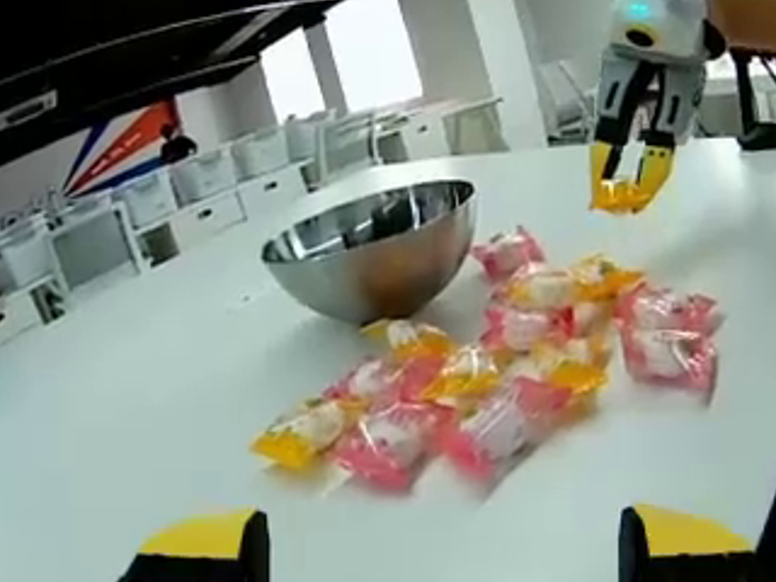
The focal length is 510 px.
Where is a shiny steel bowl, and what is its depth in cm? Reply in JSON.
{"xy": [369, 260], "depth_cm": 36.4}
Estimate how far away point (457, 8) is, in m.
4.035
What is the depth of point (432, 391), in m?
0.292
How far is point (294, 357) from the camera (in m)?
0.430
